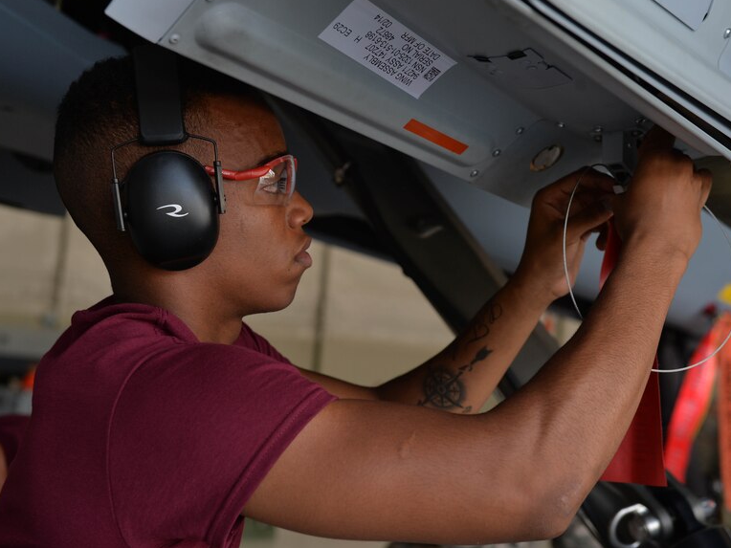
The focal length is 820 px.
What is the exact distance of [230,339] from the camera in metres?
1.03

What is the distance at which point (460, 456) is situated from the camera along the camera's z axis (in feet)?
2.38

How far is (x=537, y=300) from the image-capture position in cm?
123

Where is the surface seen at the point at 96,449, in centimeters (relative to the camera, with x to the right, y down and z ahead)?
(-25, 17, 77)

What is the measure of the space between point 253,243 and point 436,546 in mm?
1482

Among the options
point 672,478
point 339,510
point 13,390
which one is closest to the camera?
point 339,510

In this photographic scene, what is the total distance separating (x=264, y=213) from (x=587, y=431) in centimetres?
44

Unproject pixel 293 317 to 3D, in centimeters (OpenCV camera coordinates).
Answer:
(-76, 45, 862)

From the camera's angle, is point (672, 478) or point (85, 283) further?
point (85, 283)

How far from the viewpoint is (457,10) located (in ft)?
2.64

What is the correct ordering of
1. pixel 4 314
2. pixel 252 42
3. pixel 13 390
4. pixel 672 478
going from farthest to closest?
pixel 4 314
pixel 13 390
pixel 672 478
pixel 252 42

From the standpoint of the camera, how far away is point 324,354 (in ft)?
28.5

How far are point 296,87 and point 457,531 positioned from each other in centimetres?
51

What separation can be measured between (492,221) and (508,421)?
167 cm

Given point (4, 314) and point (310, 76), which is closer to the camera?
point (310, 76)

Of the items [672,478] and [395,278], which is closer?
[672,478]

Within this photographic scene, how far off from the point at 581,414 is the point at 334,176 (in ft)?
3.55

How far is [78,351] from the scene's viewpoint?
2.68 feet

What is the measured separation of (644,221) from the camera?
876mm

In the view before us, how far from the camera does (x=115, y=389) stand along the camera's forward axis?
753 mm

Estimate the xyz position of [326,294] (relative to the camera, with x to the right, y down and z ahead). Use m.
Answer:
(-0.42, 0.22, 8.75)

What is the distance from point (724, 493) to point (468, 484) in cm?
252

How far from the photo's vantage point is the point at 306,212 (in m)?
1.02
